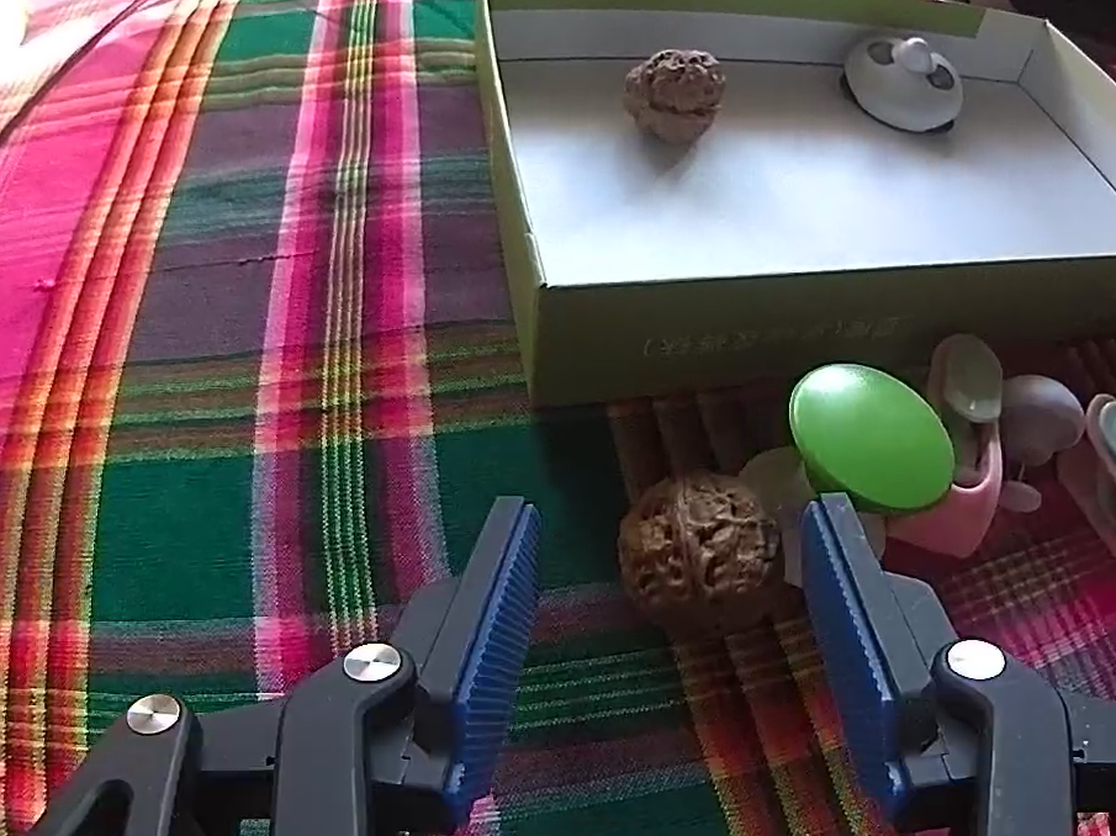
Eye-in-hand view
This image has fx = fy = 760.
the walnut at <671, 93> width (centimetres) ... 2.9
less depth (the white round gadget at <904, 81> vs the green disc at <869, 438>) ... green disc
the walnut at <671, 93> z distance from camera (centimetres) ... 20.9
